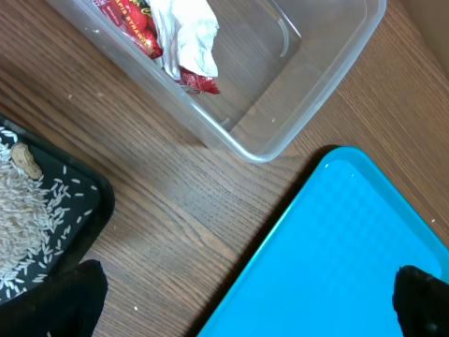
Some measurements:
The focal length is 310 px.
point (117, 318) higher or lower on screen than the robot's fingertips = lower
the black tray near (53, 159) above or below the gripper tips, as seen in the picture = above
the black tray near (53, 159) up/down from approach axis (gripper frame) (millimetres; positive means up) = -21
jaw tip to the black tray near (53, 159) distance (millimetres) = 203
